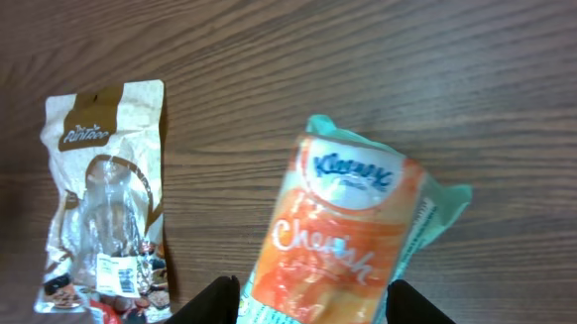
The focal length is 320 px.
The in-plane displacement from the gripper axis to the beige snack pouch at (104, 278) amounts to 20.1 centimeters to the left and 14.3 centimeters down.
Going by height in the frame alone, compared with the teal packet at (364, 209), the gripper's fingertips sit lower.
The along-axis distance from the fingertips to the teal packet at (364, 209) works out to 3.2 centimeters.
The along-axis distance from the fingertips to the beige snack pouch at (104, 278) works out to 16.2 centimeters.
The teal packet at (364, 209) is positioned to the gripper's right.
